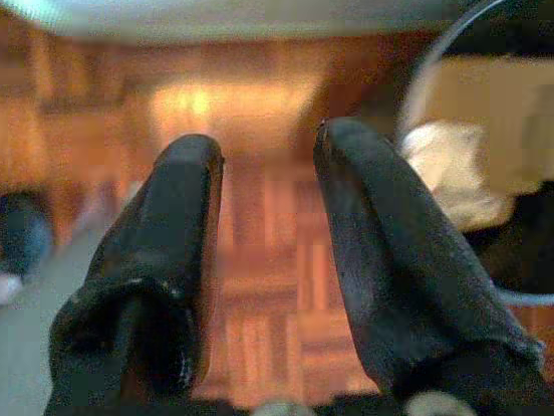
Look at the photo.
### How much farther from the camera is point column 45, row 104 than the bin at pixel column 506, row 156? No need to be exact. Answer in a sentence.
Point column 45, row 104 is 14cm farther back.

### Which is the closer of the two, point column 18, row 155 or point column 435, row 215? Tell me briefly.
Point column 435, row 215, I think.

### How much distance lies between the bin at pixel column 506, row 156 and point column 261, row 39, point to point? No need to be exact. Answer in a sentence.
I'd say 38cm.

